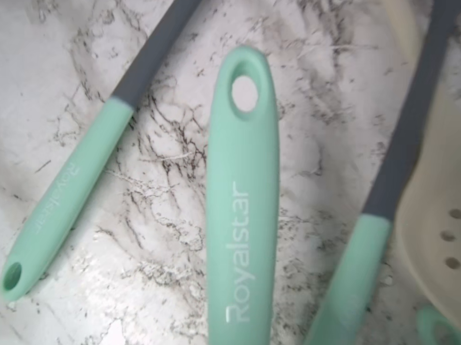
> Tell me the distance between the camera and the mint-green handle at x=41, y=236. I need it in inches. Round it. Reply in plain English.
The mint-green handle at x=41, y=236 has a depth from the camera of 6 inches.
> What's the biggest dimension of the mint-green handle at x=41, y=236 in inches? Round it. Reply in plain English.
The longest side of the mint-green handle at x=41, y=236 is approximately 4 inches.
